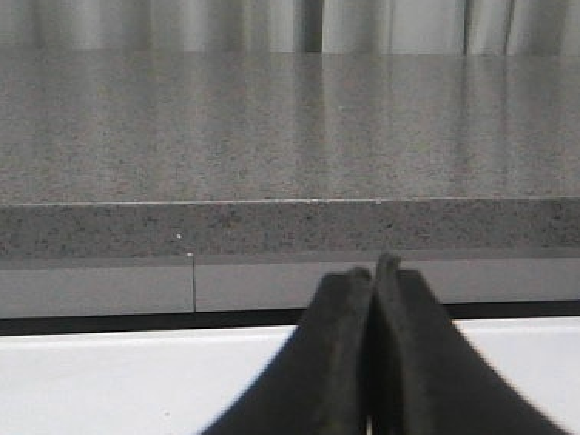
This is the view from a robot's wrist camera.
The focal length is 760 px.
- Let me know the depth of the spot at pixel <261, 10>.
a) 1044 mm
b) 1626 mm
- a)
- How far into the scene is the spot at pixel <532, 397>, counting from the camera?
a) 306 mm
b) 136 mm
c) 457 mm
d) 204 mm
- c)
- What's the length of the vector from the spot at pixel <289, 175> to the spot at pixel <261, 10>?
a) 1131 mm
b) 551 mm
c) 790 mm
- b)
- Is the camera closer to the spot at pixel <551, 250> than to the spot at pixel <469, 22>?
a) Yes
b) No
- a)
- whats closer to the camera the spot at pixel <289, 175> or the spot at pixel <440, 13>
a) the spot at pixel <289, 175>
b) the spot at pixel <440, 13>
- a)
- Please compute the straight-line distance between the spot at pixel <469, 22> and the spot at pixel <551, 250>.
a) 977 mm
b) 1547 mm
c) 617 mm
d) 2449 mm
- c)
